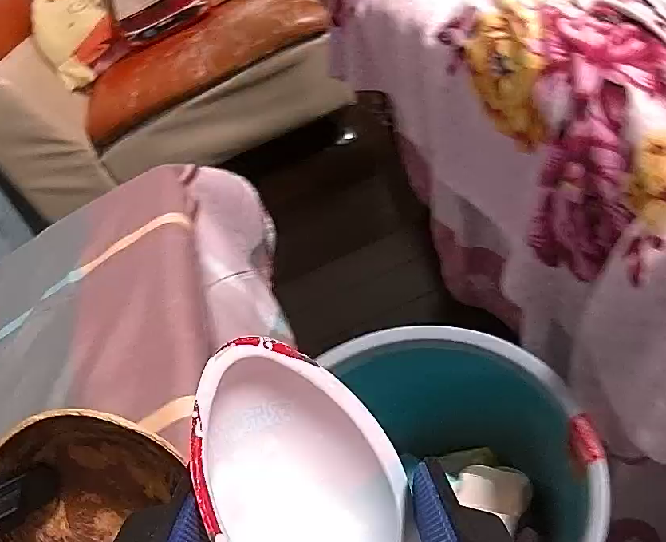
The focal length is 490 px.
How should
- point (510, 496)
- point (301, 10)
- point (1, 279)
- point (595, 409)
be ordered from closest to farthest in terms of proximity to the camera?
1. point (595, 409)
2. point (510, 496)
3. point (1, 279)
4. point (301, 10)

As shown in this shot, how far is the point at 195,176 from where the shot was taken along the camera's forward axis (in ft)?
1.804

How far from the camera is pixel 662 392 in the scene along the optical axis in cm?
20.9

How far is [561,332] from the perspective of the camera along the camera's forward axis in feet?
1.166

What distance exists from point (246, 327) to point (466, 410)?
9.66 inches

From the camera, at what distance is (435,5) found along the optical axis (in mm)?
430

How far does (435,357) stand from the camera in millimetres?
334

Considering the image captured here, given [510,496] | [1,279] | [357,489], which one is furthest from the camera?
[1,279]

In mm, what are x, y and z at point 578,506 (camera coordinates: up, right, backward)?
(-134, 150, -242)

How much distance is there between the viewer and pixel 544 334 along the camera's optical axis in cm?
38.0

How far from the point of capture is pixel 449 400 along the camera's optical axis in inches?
14.35

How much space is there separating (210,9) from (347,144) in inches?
22.45

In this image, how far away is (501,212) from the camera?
414 millimetres

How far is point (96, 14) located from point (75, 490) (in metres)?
1.461

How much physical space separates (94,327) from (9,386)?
4.31 inches

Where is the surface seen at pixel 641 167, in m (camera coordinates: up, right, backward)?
(0.062, 0.166, -0.225)

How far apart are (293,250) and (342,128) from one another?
0.433m

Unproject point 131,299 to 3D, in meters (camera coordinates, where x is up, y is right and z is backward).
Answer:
(-0.020, -0.162, -0.372)

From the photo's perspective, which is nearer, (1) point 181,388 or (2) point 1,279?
(1) point 181,388

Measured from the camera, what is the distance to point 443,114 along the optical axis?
0.446m

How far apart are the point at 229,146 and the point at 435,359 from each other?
3.234 feet

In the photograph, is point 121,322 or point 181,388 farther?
point 121,322

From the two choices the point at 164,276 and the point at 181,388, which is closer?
the point at 181,388
